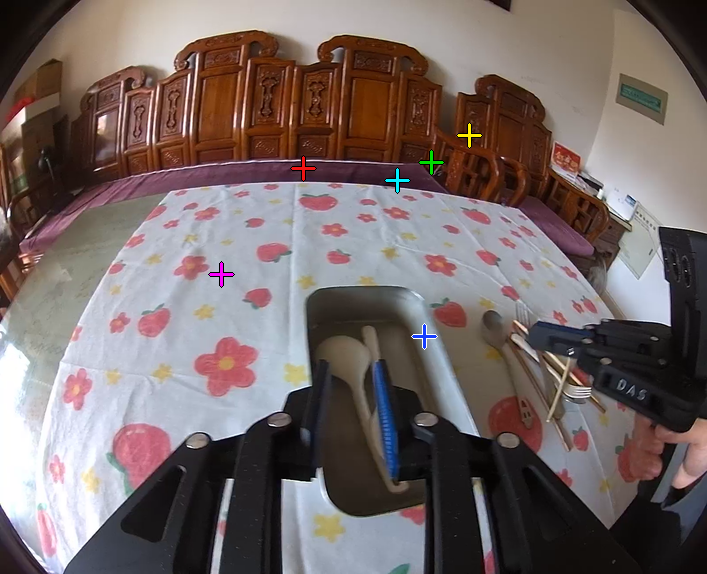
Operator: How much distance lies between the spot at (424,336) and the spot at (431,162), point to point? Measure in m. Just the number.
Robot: 1.182
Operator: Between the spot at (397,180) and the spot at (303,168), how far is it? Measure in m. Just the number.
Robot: 0.379
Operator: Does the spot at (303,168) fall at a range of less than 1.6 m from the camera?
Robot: yes
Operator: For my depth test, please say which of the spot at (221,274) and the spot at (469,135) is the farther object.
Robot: spot at (469,135)
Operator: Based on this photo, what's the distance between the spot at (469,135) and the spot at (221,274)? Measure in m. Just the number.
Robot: 1.391
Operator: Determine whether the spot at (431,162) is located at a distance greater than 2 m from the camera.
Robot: no
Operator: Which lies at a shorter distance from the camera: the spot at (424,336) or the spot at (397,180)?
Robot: spot at (424,336)
